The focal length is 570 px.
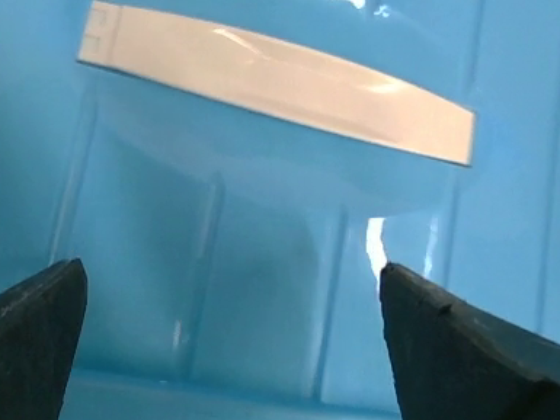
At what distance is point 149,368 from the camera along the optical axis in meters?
0.163

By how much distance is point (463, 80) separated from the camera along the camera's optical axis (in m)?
0.209

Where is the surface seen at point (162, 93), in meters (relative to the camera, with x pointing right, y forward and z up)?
(-0.037, 0.173, 0.036)

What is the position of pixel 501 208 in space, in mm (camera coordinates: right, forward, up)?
(79, 210, 1)

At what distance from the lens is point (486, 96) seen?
8.36 inches

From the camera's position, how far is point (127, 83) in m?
0.169

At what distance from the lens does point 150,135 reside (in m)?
0.170

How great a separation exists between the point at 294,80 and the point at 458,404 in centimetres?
11.7

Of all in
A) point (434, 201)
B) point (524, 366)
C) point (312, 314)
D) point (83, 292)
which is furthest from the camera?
point (434, 201)

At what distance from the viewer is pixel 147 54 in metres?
0.171

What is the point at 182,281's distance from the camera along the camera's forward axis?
16.9 cm

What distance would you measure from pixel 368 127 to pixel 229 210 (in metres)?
0.056

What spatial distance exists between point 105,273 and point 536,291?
15.2 cm

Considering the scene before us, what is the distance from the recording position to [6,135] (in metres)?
0.156

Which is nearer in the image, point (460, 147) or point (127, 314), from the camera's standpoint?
point (127, 314)

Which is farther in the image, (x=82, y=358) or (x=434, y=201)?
(x=434, y=201)

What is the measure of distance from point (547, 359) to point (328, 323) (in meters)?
0.101

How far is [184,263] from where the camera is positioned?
0.557 feet

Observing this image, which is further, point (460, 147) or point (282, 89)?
point (460, 147)

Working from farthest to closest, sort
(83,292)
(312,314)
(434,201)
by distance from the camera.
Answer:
(434,201) > (312,314) > (83,292)

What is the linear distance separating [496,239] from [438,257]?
2.5cm

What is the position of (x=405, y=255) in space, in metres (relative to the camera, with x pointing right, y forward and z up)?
(0.042, 0.196, -0.015)

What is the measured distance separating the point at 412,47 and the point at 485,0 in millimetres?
38
